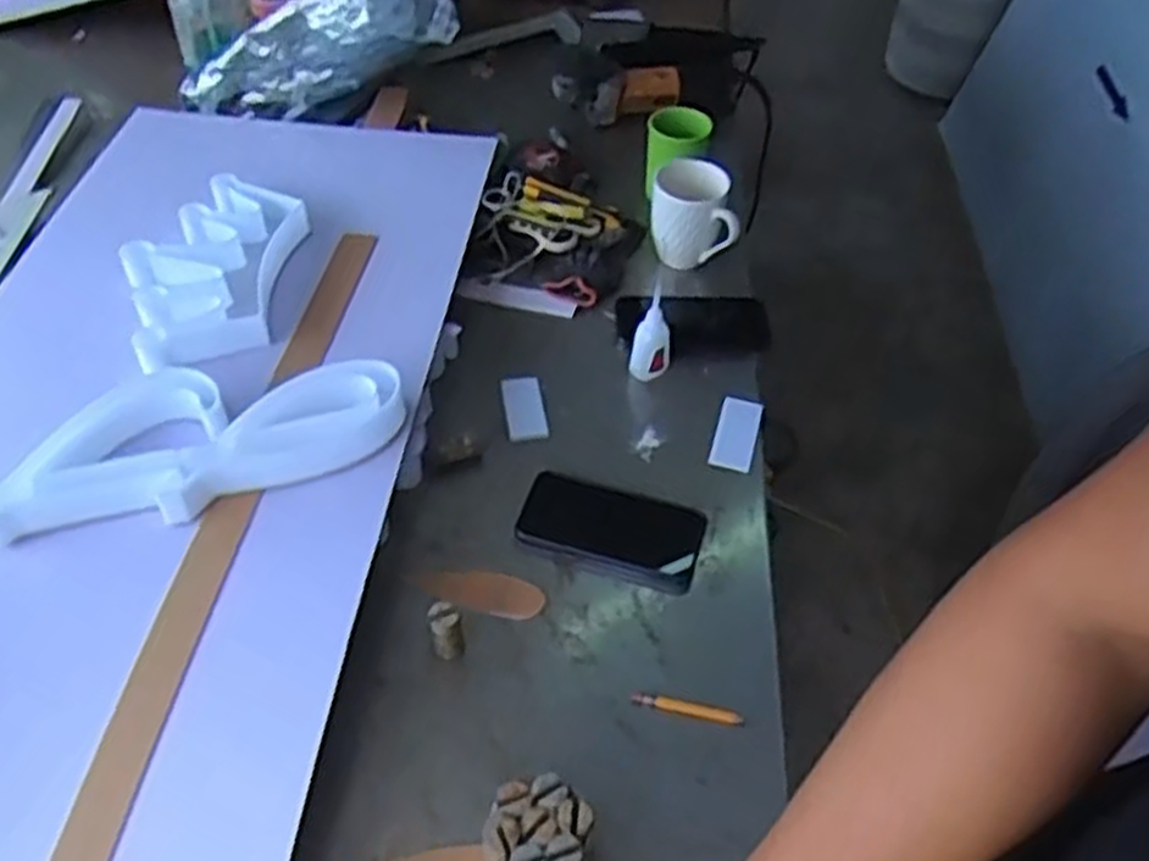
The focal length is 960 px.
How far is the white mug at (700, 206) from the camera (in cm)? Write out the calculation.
Edges: (694, 157), (694, 268)
Real size across the view: about 12.7 cm
Apparent size = 268 - 157 = 111 px
Distance from the camera = focal length * real size / apparent size = 960 * 12.7 / 111 = 109.8 cm
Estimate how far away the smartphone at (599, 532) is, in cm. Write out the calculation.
Edges: (523, 503), (699, 555)
Real size across the view: about 16.6 cm
Apparent size = sqrt((699 - 523)^2 + (555 - 503)^2) = 184 px
Distance from the camera = focal length * real size / apparent size = 960 * 16.6 / 184 = 86.6 cm
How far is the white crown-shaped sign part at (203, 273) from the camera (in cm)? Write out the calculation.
Edges: (213, 175), (213, 359)
Real size across the view: about 18.9 cm
Apparent size = 359 - 175 = 184 px
Distance from the camera = focal length * real size / apparent size = 960 * 18.9 / 184 = 98.6 cm
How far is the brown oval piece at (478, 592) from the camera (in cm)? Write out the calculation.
Edges: (408, 576), (542, 609)
Real size across the view: about 12.0 cm
Apparent size = sqrt((542 - 408)^2 + (609 - 576)^2) = 138 px
Distance from the camera = focal length * real size / apparent size = 960 * 12.0 / 138 = 83.5 cm
